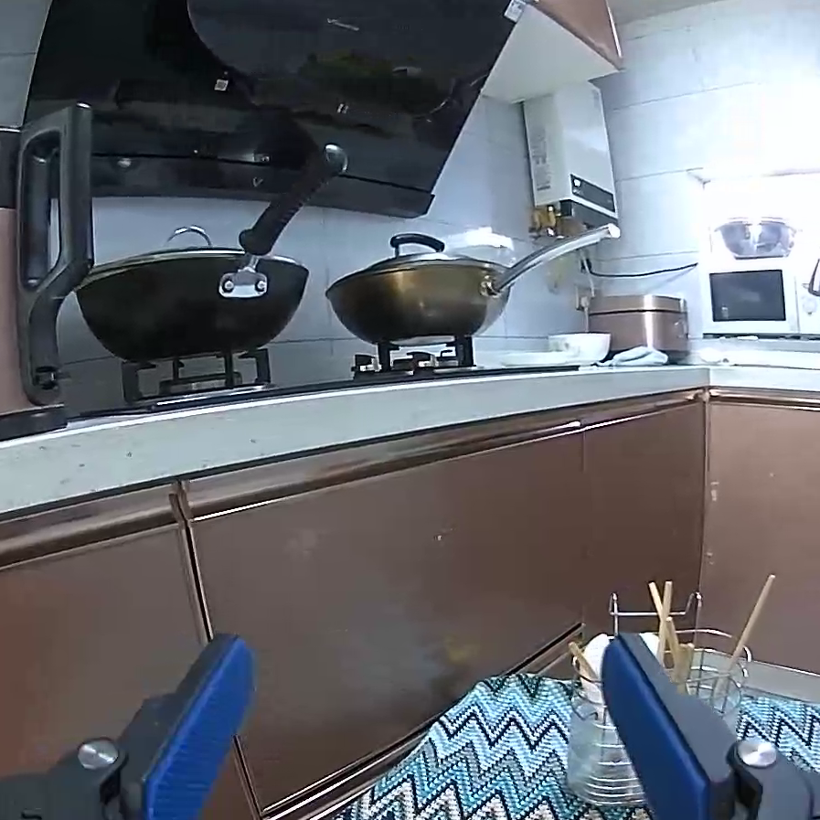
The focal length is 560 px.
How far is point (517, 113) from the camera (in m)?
1.474
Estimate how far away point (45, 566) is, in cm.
31.5
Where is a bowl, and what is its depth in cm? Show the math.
Position in the image: (591, 348)
Endpoints: (549, 348), (609, 348)
Span in pixels = 609 - 549 = 60 px
True span ≈ 16.6 cm
Depth = focal length × true span / span in pixels = 560 × 16.6 / 60 = 154.9 cm
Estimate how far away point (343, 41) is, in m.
0.684
